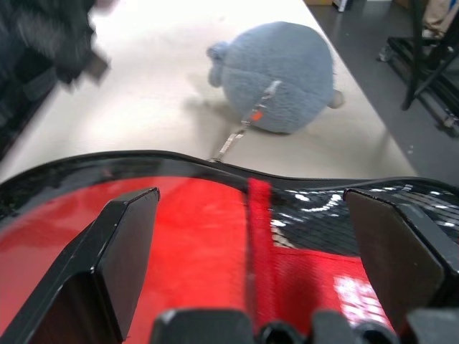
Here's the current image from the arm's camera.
Width-wise, the grey plush charm comes in at 82 mm.
The distance between the lens and the grey plush charm is 198 mm.
